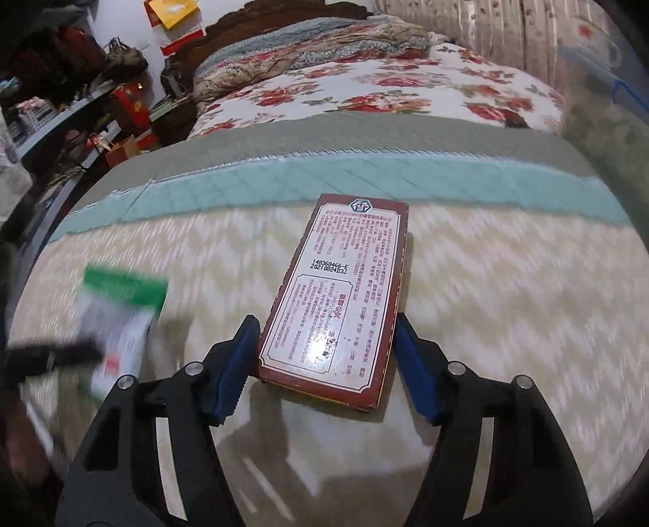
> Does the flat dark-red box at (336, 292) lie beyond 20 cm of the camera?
No
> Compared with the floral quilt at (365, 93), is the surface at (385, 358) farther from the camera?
No
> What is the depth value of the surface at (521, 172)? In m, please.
0.199
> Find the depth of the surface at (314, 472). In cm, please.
8.7
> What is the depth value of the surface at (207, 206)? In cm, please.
22.3
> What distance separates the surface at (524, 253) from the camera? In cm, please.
13.9
